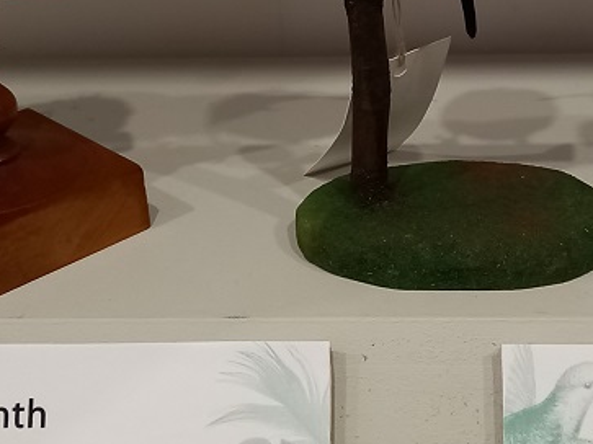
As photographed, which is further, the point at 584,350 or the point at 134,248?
the point at 134,248

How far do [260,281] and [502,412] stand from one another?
170mm

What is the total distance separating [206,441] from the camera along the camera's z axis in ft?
2.37

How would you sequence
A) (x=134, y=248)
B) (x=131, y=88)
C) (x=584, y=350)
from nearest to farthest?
1. (x=584, y=350)
2. (x=134, y=248)
3. (x=131, y=88)

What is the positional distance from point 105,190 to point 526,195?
10.5 inches

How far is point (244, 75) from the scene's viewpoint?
1082 millimetres

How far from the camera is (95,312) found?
769mm

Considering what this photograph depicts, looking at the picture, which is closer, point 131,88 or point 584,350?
point 584,350

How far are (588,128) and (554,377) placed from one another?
12.1 inches

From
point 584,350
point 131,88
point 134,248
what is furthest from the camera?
point 131,88

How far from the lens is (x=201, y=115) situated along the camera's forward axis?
1021mm

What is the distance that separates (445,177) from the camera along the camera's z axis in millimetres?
852

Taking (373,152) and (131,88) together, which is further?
(131,88)

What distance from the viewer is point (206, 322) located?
75cm

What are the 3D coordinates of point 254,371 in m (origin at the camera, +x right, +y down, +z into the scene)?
(-0.02, 0.08, 0.73)

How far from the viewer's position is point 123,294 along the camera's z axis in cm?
79

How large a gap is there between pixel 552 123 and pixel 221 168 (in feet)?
0.83

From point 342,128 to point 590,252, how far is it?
20 cm

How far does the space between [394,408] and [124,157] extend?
0.97 feet

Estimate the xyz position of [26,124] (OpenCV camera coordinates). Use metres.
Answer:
(-0.18, -0.07, 0.90)

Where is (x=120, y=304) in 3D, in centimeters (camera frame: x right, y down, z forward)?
(-10, 5, 78)

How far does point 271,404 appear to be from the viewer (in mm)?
725

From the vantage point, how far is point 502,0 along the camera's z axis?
3.51 ft
